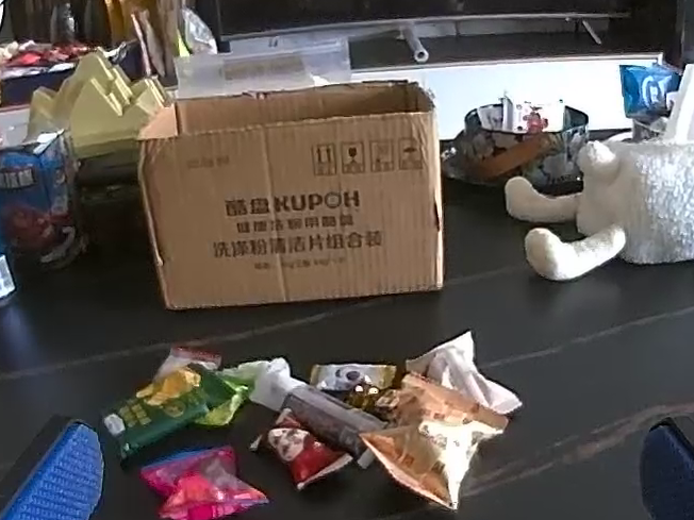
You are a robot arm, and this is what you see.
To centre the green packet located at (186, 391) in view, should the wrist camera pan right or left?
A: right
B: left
B
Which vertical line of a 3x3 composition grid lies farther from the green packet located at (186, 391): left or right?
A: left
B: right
B
